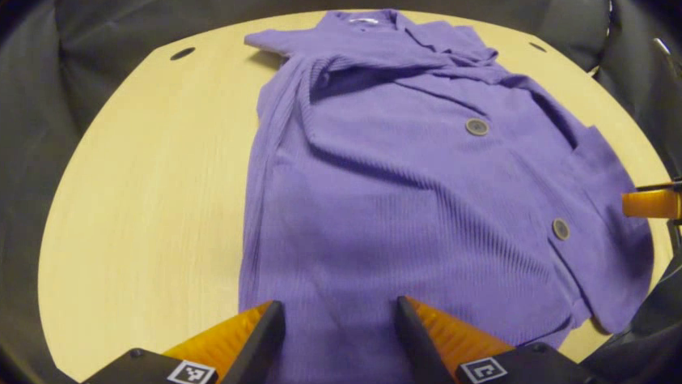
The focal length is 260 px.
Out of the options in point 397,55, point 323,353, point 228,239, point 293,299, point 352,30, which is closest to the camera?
point 323,353

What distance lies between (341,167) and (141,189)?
0.705ft

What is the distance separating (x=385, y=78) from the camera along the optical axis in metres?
0.268

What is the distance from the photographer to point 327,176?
0.197 meters

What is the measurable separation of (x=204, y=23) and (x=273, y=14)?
191 mm

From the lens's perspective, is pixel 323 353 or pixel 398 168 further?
pixel 398 168

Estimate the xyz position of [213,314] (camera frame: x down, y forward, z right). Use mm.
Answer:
(102, 153, -94)

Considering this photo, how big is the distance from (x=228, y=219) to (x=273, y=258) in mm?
62

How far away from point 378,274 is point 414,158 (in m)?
0.108

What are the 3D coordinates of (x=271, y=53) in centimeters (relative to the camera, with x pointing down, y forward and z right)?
(-26.0, 35.7, -11.3)

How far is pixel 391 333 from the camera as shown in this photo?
0.438 feet

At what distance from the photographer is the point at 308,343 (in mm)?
131

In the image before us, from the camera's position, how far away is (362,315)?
0.460ft

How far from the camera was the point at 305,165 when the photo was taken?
0.203 metres

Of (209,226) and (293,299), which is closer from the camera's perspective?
(293,299)

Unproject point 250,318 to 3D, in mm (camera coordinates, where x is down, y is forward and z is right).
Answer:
(75, 114, -47)

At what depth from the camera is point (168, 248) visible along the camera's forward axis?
0.597 ft

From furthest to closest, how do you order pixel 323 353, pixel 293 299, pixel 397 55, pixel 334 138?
pixel 397 55 → pixel 334 138 → pixel 293 299 → pixel 323 353

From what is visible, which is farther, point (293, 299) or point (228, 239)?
point (228, 239)

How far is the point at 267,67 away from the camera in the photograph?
1.076 ft

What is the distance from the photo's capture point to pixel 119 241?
0.605 feet

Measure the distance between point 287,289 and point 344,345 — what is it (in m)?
0.054

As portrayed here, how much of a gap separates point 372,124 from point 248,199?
0.429 feet
